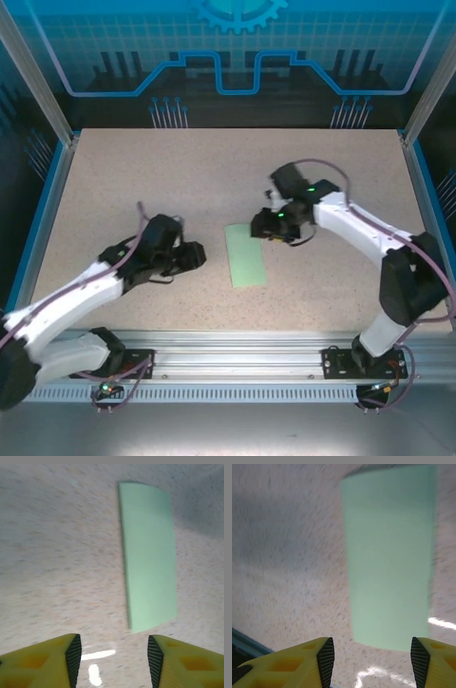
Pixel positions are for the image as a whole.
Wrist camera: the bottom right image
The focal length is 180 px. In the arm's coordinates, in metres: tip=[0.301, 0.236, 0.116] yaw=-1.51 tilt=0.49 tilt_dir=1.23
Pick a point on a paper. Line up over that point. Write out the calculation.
Paper: at (390, 552)
Going straight down, the gripper lands at: (419, 585)
Gap right in the picture ≈ -0.031 m
Gap up in the picture ≈ 0.032 m
Picture right, in the arm's axes = (cos(yaw), sin(yaw)) = (cos(-1.51), sin(-1.51)) = (0.061, -0.998)
Picture up, in the arm's axes = (-sin(yaw), cos(yaw)) = (0.998, 0.061)
Move = gap right × picture right + gap up × picture up = -0.031 × (0.061, -0.998) + 0.032 × (0.998, 0.061) = (0.030, 0.033) m
Target = tip + move = (0.301, 0.236) + (0.030, 0.033) = (0.331, 0.269) m
Distance to move = √(0.030² + 0.033²) = 0.045 m
Lined up before moving (within 0.02 m)? 0.045 ≥ 0.02, so no
